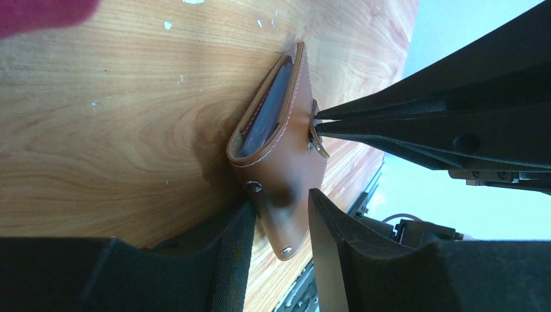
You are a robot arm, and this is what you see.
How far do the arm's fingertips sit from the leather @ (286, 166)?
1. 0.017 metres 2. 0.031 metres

2

